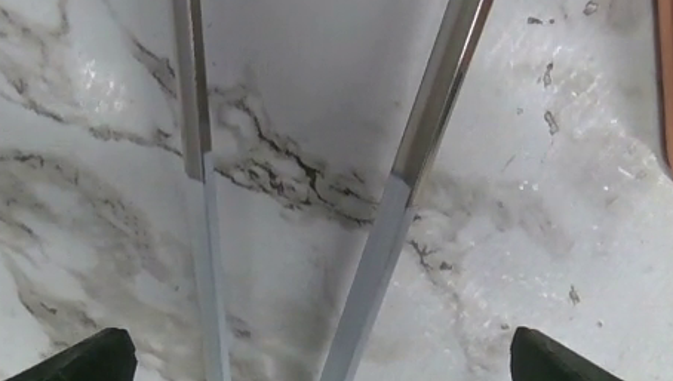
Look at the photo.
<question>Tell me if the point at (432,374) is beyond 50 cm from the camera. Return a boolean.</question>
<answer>false</answer>
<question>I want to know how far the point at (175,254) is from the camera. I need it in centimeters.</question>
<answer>around 17.4 cm</answer>
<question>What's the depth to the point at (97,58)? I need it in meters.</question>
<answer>around 0.156 m</answer>
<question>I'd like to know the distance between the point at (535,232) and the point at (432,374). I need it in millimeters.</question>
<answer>around 54 mm</answer>
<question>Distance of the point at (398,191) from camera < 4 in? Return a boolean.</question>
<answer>false</answer>
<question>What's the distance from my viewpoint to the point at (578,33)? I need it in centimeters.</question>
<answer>around 16.0 cm</answer>
